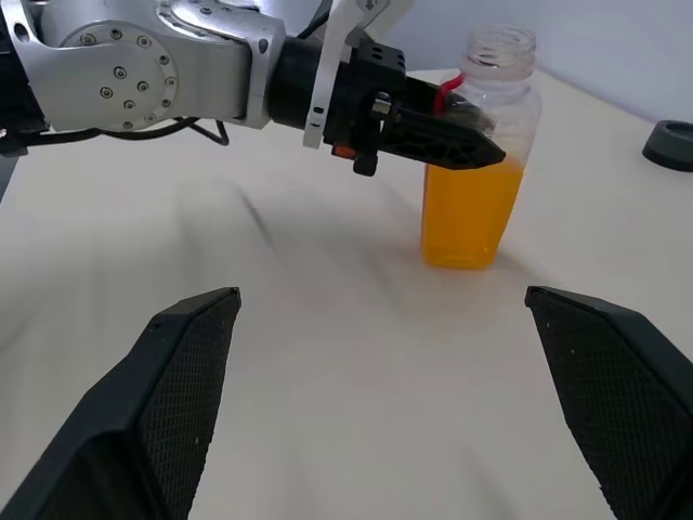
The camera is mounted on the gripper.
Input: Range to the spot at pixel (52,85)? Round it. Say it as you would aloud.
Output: Twenty-one centimetres.
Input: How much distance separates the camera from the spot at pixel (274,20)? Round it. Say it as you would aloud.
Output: Twenty-three centimetres.
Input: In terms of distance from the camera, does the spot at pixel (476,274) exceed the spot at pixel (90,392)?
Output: Yep.
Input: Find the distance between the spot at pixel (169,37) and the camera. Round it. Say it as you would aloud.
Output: Twenty-one centimetres.
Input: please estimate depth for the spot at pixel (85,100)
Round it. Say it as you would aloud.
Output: Twenty-one centimetres.
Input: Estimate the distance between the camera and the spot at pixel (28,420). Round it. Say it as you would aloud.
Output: Twenty-two centimetres.
